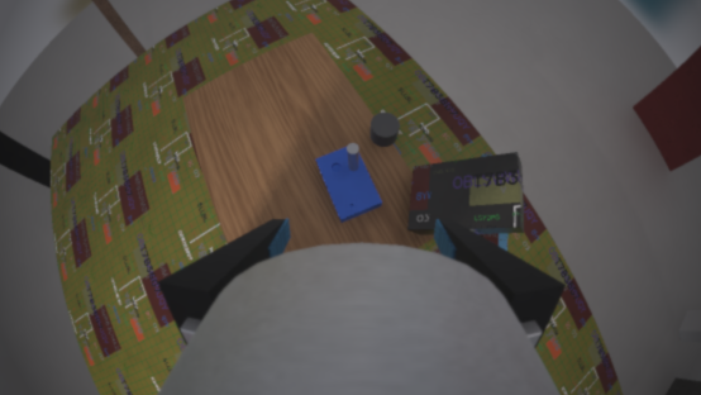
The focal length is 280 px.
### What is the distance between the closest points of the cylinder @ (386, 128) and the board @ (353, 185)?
2.5 cm

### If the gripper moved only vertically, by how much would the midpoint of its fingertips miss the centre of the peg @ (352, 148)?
9.6 cm

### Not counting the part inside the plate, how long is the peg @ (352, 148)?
4.7 cm

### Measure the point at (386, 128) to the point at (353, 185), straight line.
7.8 cm

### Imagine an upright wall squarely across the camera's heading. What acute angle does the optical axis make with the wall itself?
16°

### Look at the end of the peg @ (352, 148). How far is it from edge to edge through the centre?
1.2 cm

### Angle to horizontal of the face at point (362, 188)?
0°

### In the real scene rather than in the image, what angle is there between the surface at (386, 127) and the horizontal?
0°

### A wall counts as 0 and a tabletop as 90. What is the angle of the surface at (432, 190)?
51°

